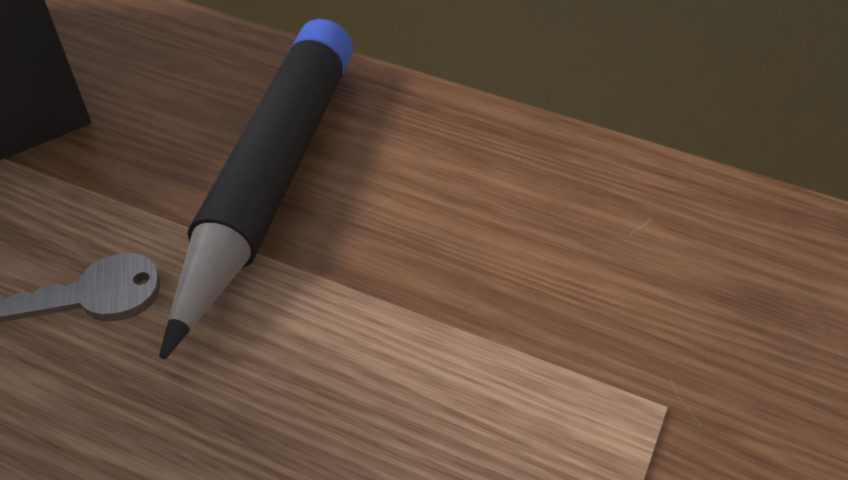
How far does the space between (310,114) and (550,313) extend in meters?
0.086

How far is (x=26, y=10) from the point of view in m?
0.220

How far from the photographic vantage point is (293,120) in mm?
228

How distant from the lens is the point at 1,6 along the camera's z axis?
0.215 metres

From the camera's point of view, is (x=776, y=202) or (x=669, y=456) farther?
(x=776, y=202)

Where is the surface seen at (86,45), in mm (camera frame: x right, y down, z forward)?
(-111, -64, 280)

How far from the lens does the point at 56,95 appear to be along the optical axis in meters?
0.239

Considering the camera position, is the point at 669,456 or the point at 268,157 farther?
the point at 268,157

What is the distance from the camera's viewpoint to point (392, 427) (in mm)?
183

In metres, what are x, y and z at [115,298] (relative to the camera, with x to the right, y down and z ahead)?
(-0.073, 0.014, 0.203)

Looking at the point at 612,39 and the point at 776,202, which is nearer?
the point at 776,202

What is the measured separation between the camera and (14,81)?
0.229m

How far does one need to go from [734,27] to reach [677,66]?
15.4 centimetres

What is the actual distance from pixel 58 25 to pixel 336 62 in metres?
0.107

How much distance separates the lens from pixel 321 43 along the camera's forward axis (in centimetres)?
24.9

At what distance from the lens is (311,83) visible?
239 mm

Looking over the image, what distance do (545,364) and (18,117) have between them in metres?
0.159
